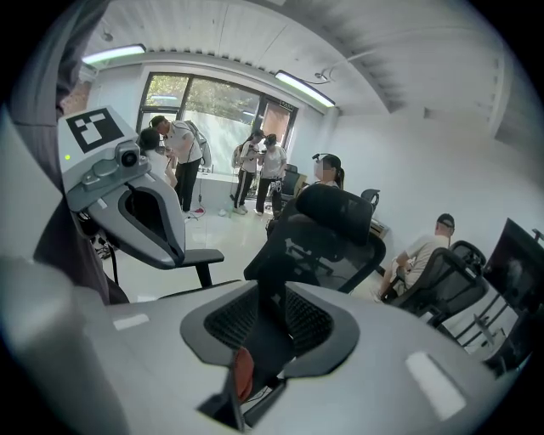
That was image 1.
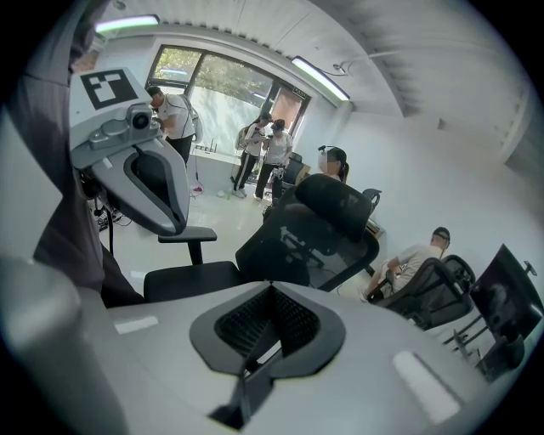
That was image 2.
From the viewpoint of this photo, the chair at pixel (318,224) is 2 feet away.
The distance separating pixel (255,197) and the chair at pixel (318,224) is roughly 7 feet.
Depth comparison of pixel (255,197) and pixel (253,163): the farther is pixel (255,197).
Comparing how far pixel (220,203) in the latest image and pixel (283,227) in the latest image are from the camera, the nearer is pixel (283,227) in the latest image.
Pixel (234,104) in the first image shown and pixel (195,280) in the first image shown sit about 10 feet from each other.
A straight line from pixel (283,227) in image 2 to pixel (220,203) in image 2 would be 5 feet long.
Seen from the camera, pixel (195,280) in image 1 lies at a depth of 3 feet.
